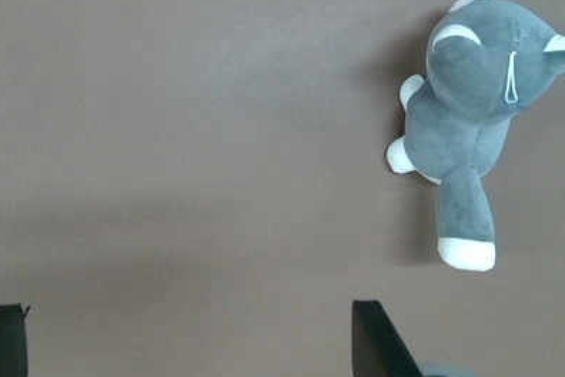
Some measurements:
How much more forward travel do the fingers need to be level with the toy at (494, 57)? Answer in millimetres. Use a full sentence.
The approach-axis offset between the TCP and the toy at (494, 57) is 331 millimetres.
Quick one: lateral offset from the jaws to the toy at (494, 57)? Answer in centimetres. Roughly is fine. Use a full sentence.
The left/right displacement of the toy at (494, 57) relative to the tool tip is 25 centimetres to the right.
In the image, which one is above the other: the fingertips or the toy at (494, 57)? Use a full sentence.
The toy at (494, 57) appears above the fingertips in the image.
